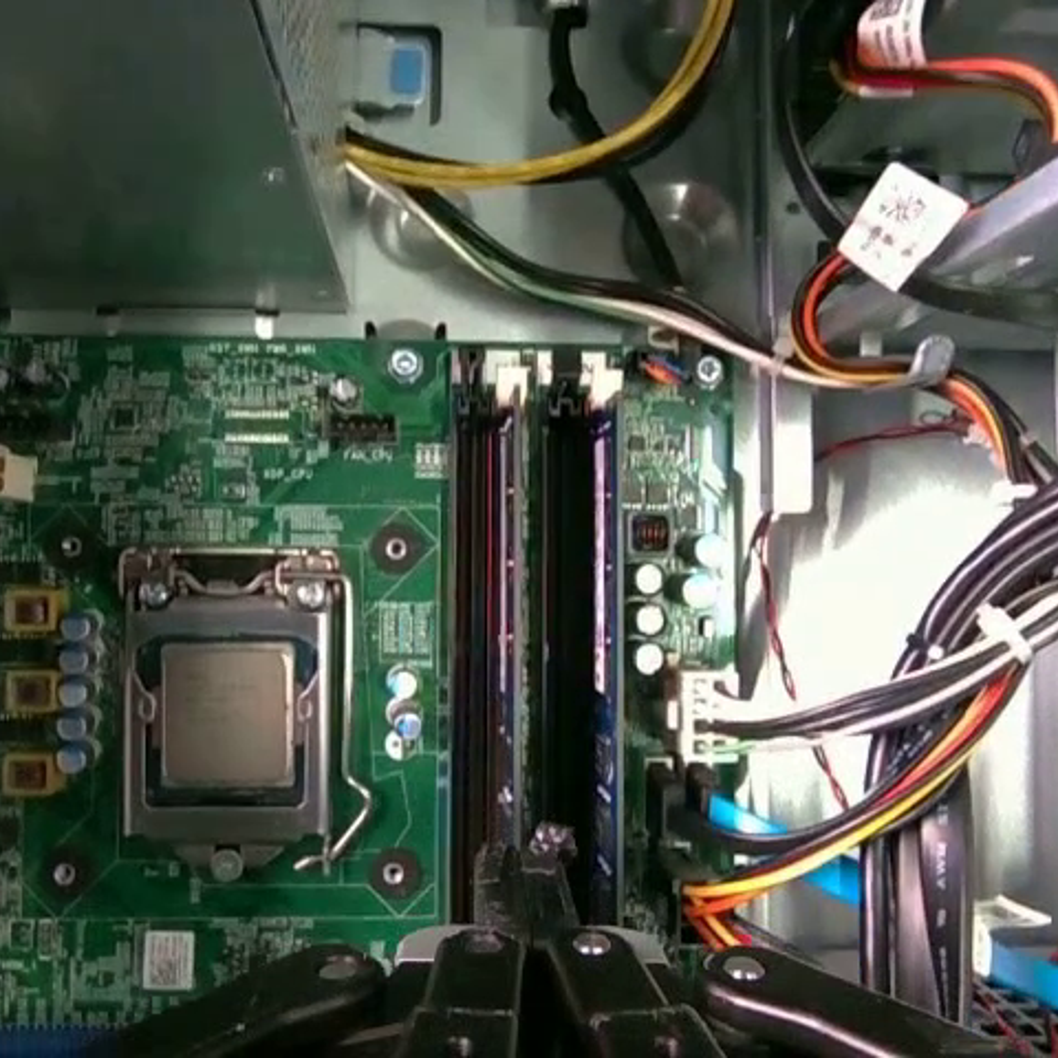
> Width across the processor, please. (Unit: centimeters)
3.0
> Give me the range from the camera to the processor. (Unit: centimeters)
19.6
